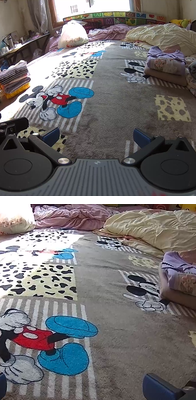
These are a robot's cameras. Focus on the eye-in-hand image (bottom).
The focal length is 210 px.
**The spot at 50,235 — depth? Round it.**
1.18 metres.

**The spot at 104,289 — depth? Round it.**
0.66 metres.

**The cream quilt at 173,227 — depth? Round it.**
1.10 metres.

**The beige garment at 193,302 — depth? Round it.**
0.64 metres.

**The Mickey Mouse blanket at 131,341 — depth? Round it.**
0.46 metres.

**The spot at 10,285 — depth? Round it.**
0.59 metres.

